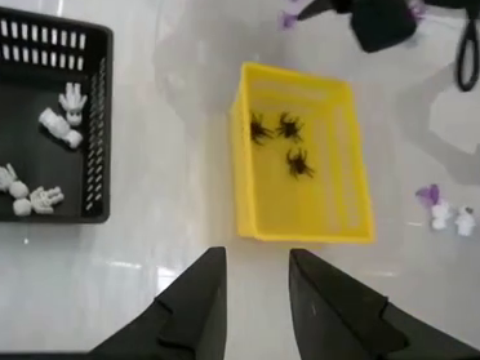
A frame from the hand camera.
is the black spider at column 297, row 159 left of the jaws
no

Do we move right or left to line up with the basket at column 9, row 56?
left

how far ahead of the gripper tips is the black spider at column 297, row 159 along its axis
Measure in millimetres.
approx. 299 millimetres

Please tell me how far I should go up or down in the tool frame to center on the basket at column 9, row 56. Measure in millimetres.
46 millimetres up

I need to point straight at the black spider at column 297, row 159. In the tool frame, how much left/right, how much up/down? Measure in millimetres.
62 millimetres to the right / 52 millimetres down

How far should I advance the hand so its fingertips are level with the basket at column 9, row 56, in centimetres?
approx. 24.8 centimetres

